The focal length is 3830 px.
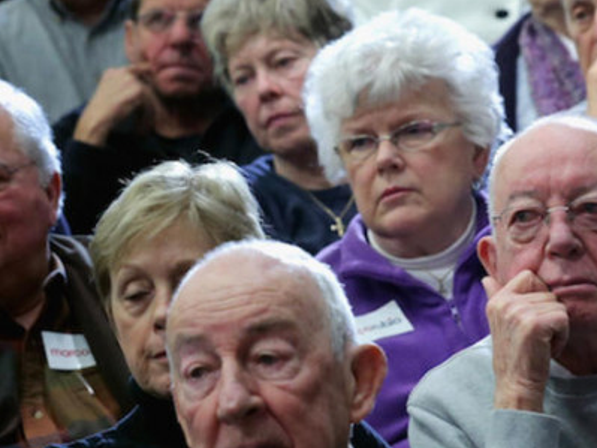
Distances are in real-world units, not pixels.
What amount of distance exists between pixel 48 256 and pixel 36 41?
2834 mm

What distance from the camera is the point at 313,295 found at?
411 cm

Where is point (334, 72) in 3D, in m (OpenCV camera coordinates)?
(0.06, -0.24, 6.20)

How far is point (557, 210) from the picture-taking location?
4962 mm

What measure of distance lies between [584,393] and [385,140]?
1254 mm

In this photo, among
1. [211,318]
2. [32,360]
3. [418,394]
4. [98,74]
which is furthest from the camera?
[98,74]

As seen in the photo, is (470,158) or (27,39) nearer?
(470,158)

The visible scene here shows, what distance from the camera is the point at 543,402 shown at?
484 centimetres

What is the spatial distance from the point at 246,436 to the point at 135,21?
420 cm

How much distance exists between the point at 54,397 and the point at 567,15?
174 cm

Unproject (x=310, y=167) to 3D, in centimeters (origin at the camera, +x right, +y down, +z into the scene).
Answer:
(2, -11, 711)

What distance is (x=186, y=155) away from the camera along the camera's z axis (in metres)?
7.81

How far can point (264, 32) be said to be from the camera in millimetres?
7315

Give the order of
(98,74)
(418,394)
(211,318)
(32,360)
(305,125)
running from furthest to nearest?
1. (98,74)
2. (305,125)
3. (32,360)
4. (418,394)
5. (211,318)

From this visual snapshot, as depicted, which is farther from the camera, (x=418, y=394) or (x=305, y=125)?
(x=305, y=125)

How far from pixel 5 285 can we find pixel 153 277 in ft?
2.45

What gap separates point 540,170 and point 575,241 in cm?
14

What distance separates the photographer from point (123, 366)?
5922 millimetres

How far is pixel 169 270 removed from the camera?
17.2 feet

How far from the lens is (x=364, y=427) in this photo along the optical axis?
4813 millimetres

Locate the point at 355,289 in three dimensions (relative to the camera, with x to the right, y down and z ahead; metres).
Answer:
(0.09, 0.10, 5.95)

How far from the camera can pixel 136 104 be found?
310 inches
